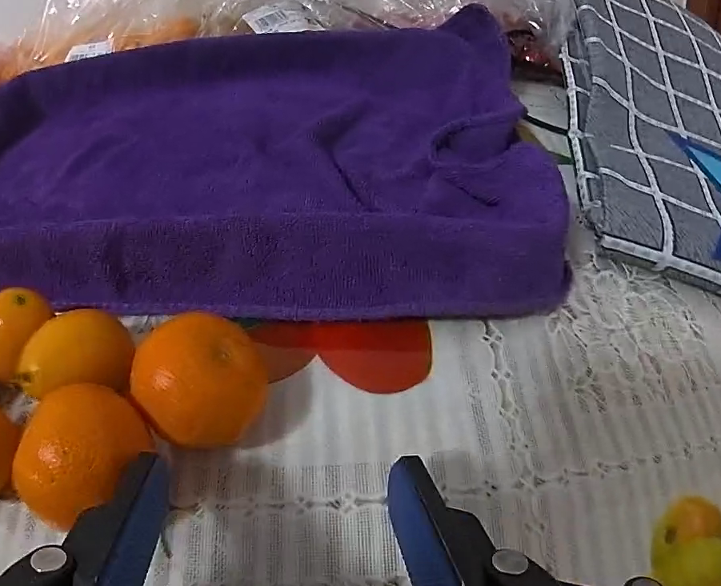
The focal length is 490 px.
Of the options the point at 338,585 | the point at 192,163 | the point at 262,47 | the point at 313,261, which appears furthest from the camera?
the point at 262,47

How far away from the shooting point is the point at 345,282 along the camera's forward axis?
162 millimetres

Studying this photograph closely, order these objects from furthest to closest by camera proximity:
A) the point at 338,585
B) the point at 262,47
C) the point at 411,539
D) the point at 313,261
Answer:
the point at 262,47, the point at 313,261, the point at 338,585, the point at 411,539

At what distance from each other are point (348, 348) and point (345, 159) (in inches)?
4.26

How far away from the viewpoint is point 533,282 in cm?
16.4

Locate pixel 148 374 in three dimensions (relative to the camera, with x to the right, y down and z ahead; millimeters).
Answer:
(-56, 21, 121)

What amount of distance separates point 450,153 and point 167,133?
0.161 metres

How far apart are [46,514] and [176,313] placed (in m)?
0.087

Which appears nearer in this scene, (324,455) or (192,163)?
(324,455)

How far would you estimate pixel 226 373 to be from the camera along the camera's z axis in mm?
128

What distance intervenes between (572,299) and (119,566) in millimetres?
177

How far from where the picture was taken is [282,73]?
0.302 meters

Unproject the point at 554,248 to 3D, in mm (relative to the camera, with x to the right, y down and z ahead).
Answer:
(67, -16, 161)

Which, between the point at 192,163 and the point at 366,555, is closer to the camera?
the point at 366,555

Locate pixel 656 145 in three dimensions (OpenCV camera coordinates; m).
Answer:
(0.175, -0.088, 0.241)

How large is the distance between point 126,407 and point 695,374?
202 mm

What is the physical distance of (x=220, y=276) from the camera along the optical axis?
161 millimetres

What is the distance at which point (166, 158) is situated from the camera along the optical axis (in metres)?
0.243

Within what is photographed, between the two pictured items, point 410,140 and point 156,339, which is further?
point 410,140

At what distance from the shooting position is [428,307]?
0.166 meters

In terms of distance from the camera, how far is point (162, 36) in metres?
0.324

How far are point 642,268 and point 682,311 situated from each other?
0.090 feet

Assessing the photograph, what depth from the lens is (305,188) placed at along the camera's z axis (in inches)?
8.59
